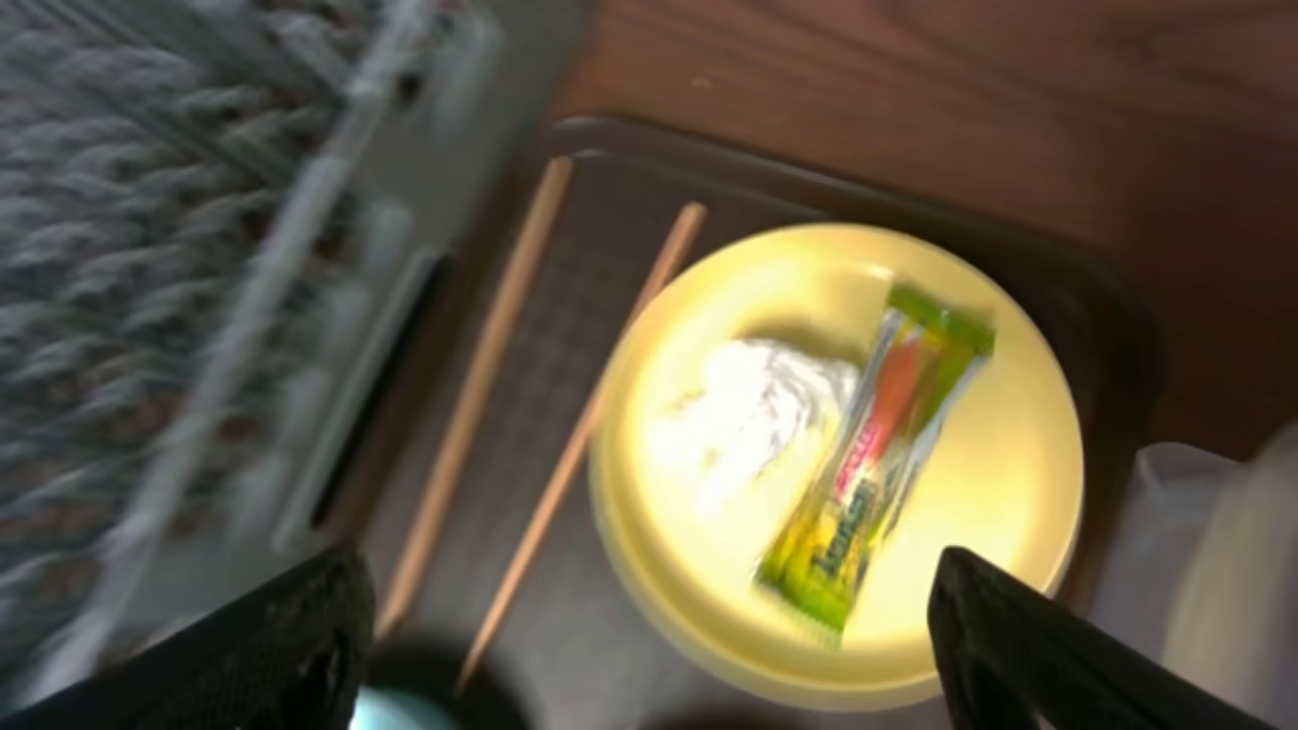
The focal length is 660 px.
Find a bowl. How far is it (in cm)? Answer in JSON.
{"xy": [791, 286], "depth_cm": 28.8}
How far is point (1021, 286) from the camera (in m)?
0.274
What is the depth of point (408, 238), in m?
0.298
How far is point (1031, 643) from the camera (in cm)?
7.2
